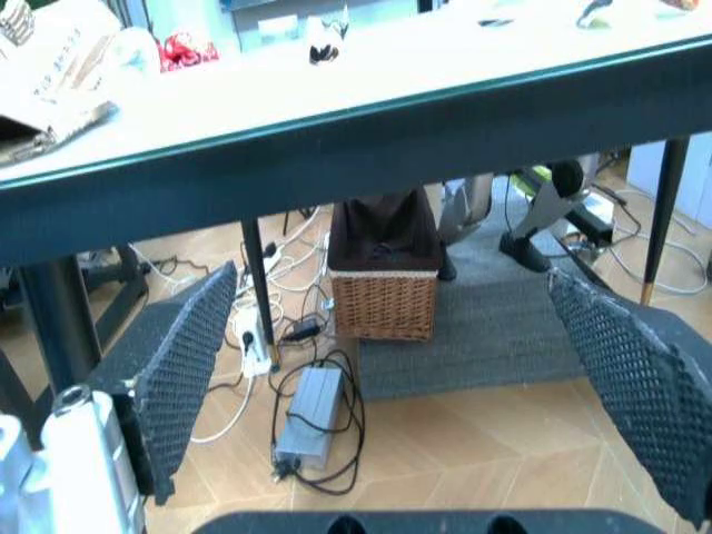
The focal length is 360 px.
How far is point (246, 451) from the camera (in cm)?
106.0
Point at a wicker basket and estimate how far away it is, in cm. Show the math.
Pixel: (382, 305)
Endpoints: (336, 305), (434, 306)
Size in pixels = √((434 − 336)² + (306 − 305)²) = 98 px
True size ≈ 28.8 cm
Distance = focal length × true size / size in pixels = 360 × 28.8 / 98 = 105.8 cm
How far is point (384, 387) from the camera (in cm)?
109.7
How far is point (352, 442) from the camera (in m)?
1.025
